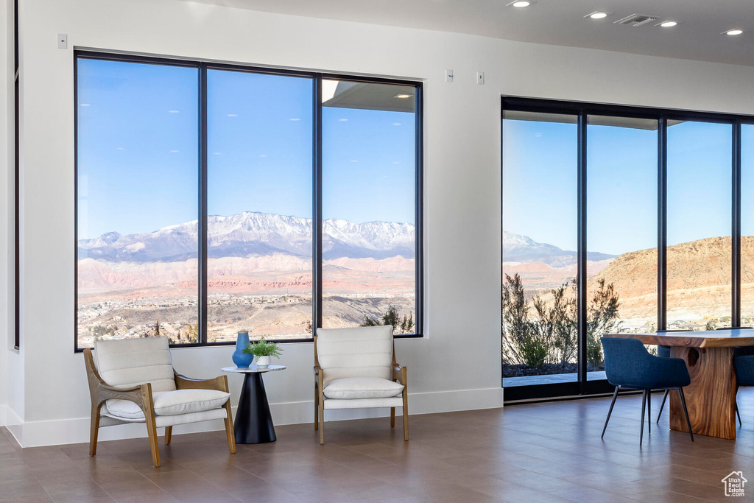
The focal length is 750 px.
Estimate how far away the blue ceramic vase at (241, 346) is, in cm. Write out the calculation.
Edges: (242, 330), (242, 367)
Physical size: about 30.8 cm
Size in pixels = 367 - 330 = 37 px
Depth = focal length * physical size / size in pixels = 750 * 30.8 / 37 = 624.3 cm
